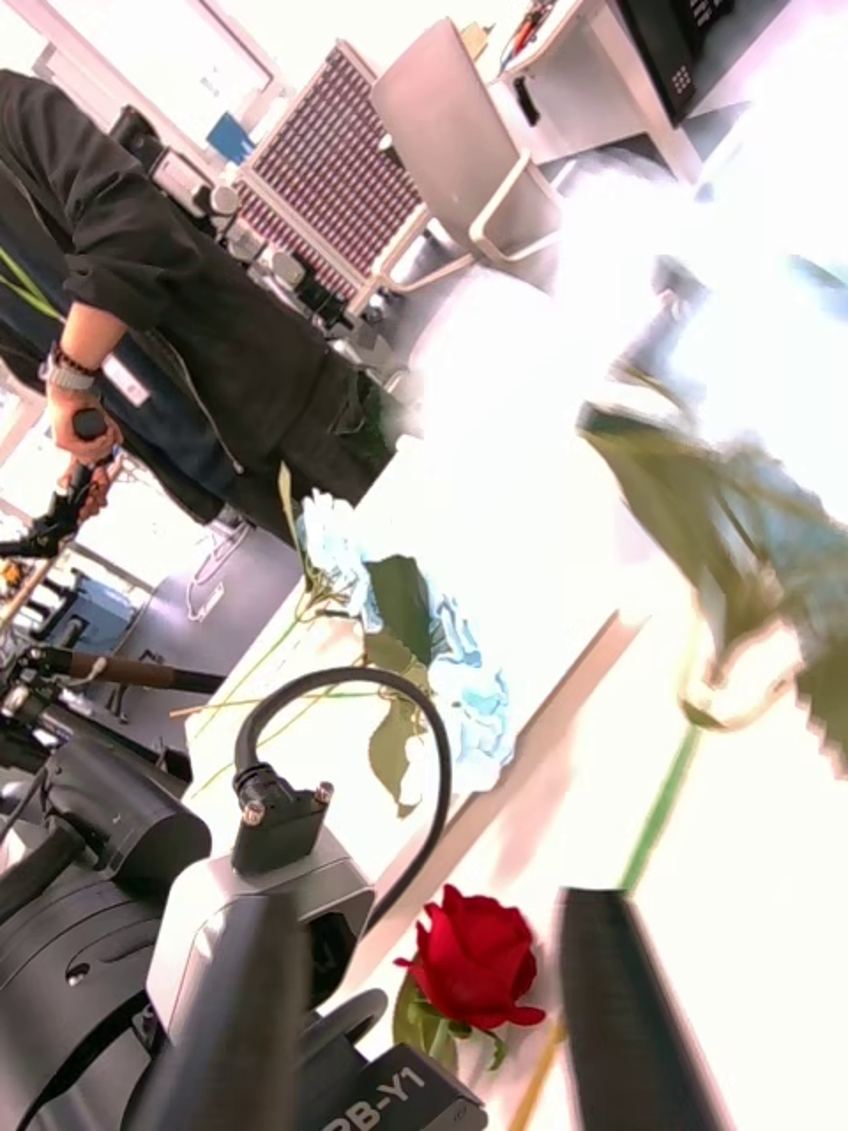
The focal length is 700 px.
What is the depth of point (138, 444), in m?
1.185
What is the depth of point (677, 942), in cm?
36.6
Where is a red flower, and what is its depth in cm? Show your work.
Location: (472, 960)
Opposite edges: (418, 932), (529, 987)
Span in pixels = sqrt((529 - 418)^2 + (987 - 932)^2) = 124 px
Actual span: about 7.1 cm
Depth = focal length * actual span / span in pixels = 700 * 7.1 / 124 = 40.1 cm
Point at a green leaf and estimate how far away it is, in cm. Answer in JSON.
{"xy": [401, 594], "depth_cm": 49.6}
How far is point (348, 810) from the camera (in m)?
0.617
